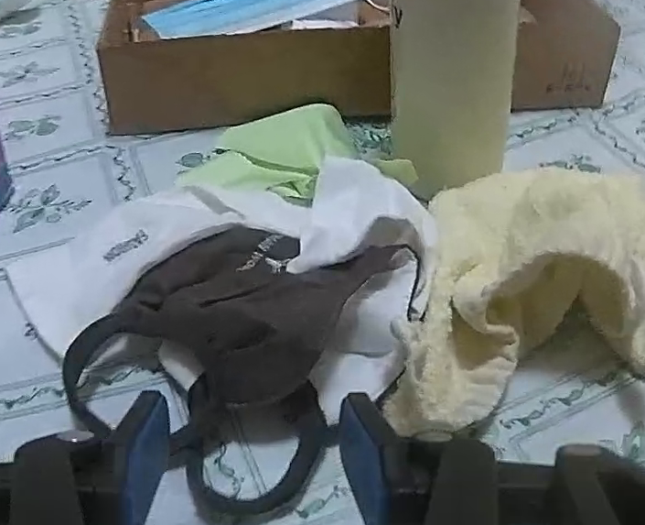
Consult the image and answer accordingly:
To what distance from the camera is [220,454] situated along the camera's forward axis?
0.263 metres

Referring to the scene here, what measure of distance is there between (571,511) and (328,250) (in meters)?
0.221

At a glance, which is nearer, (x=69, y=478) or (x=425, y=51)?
(x=69, y=478)

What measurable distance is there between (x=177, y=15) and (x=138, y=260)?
0.216 meters

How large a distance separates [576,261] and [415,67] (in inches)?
5.19

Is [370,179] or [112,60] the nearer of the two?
[370,179]

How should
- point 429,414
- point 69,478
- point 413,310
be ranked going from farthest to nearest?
point 413,310 > point 429,414 > point 69,478

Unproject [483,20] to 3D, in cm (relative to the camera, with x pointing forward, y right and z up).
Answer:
(30.8, 7.9, 11.5)

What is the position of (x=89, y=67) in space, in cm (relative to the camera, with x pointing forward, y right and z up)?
(48.2, -17.5, 14.8)

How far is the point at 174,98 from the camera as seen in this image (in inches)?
15.85

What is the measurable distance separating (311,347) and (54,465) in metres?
0.166

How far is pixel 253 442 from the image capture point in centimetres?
26.8

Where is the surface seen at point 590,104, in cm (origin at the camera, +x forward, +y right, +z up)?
(44.8, 19.1, 10.9)

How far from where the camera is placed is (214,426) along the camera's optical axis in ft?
0.867

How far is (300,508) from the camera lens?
9.78 inches

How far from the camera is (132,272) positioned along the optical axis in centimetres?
32.1

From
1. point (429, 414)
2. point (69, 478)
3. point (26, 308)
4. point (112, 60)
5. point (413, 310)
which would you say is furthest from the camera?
point (112, 60)

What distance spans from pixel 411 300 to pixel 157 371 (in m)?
0.114

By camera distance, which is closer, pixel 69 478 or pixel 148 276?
pixel 69 478

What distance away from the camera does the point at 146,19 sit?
17.73 inches

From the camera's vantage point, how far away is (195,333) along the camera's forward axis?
0.266 metres

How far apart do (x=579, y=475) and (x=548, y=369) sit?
22.0 centimetres

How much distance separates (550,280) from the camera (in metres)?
0.274
